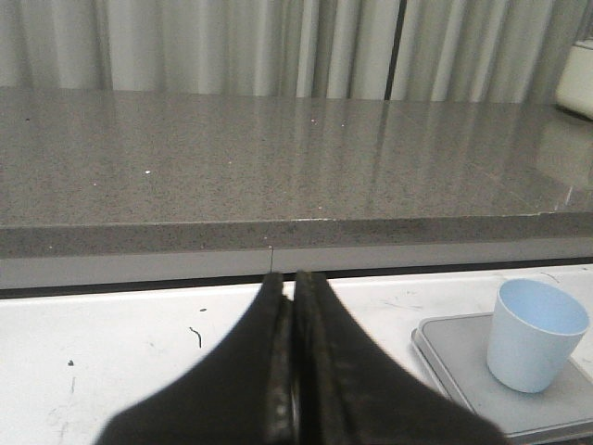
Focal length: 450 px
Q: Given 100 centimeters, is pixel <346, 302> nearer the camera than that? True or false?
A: True
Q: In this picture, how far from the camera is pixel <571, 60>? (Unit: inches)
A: About 45.3 inches
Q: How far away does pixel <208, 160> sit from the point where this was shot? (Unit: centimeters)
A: About 72.0 centimeters
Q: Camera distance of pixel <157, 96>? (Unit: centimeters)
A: About 105.7 centimeters
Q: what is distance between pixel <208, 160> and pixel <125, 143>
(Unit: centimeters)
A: About 15.4 centimeters
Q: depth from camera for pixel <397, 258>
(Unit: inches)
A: About 24.7 inches
